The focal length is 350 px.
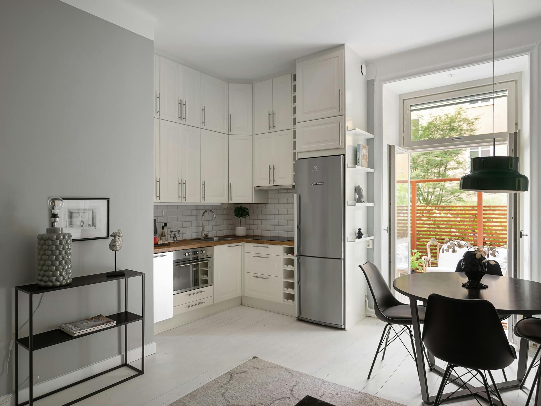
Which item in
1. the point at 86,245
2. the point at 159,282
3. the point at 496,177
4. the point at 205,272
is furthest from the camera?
the point at 205,272

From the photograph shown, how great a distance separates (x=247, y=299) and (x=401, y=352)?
210cm

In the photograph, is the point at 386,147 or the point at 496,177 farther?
the point at 386,147

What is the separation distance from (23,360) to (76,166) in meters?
1.38

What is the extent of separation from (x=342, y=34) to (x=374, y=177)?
1.61 meters

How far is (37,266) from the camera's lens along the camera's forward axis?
2333 millimetres

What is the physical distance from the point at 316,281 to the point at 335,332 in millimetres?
564

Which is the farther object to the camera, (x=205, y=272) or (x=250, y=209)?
(x=250, y=209)

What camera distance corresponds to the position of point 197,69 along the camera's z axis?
4.38 meters

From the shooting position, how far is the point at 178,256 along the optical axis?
12.7 ft

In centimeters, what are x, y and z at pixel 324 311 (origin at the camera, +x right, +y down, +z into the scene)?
(59, 119, 389)

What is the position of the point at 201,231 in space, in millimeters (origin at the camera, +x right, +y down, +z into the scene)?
(-943, 384, 4835)

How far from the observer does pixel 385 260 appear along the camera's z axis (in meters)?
4.21

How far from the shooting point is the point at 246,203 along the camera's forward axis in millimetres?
5013

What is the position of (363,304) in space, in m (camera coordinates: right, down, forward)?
(1.11, 1.21, 4.22)

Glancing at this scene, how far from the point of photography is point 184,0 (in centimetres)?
294

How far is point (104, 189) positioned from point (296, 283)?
230cm

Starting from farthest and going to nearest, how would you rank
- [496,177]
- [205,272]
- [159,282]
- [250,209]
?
[250,209] > [205,272] > [159,282] > [496,177]

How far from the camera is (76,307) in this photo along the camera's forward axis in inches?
105

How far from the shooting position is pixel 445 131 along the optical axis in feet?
14.0

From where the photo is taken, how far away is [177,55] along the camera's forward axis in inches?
158

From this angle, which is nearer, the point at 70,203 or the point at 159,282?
the point at 70,203

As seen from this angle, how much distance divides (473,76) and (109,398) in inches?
180
